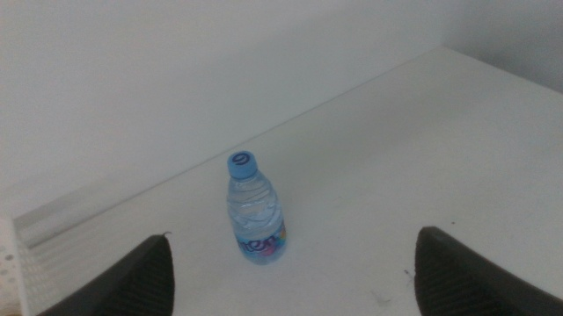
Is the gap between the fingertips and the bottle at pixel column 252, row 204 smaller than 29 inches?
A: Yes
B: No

A: Yes

